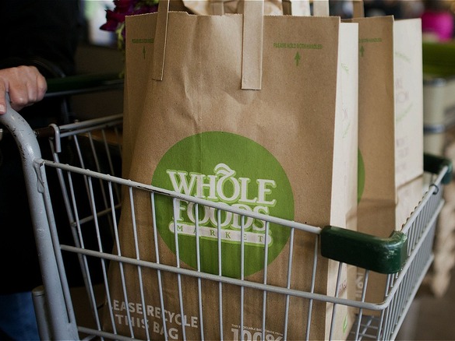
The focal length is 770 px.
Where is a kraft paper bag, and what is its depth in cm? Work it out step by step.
Location: (387, 128)
Endpoints: (380, 300), (392, 18)
Size in the image = sqrt((392 - 380)**2 + (300 - 18)**2) = 282 px
True size ~ 38.0 cm
Distance from the camera = focal length * true size / size in the image = 770 * 38.0 / 282 = 103.8 cm
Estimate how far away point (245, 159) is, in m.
0.869
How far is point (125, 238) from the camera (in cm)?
92.7
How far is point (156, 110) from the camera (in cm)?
89.3
